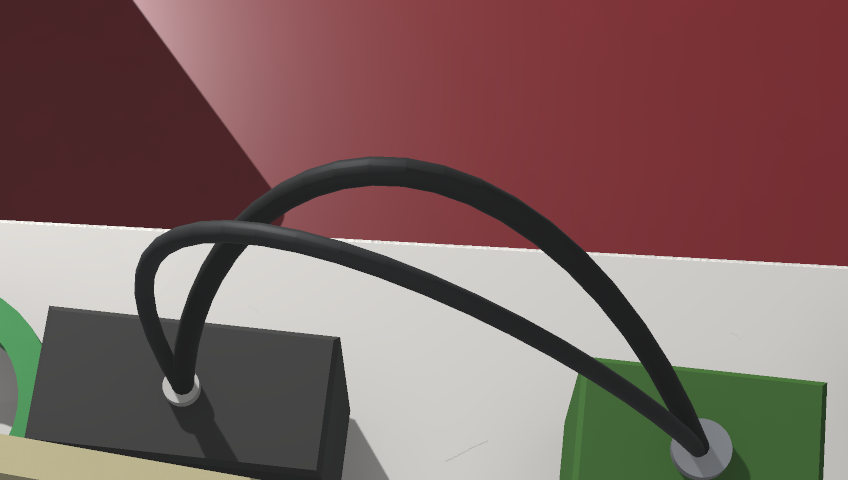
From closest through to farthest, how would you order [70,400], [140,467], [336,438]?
[140,467]
[70,400]
[336,438]

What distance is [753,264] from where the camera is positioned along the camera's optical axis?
803 millimetres

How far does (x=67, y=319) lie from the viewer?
0.683m

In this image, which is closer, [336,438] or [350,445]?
[336,438]

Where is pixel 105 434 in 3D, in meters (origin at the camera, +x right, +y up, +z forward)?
(-0.111, -0.068, 0.668)

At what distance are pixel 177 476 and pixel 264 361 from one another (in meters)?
0.132

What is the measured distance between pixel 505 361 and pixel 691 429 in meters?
0.152

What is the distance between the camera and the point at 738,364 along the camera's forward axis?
31.02 inches

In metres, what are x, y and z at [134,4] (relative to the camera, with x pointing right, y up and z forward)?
(-0.245, 0.200, 1.625)

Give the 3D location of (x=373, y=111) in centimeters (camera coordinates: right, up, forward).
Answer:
(-4.2, 10.7, 159.1)

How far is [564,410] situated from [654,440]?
108 mm

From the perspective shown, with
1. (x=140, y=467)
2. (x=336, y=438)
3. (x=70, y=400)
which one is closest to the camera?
(x=140, y=467)

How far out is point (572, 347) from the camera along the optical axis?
52.7 centimetres

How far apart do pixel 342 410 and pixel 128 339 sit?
9.6cm

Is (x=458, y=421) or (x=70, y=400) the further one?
(x=458, y=421)

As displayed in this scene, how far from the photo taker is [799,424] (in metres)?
0.678

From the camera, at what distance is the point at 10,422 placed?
77.9 cm

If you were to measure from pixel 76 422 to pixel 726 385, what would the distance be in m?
0.230

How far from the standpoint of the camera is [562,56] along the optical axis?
1.609 meters

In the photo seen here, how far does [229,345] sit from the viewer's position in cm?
67.9

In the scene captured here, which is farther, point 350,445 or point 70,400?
point 350,445

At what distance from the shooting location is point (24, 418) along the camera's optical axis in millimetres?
755

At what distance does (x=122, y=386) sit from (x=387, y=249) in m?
0.166
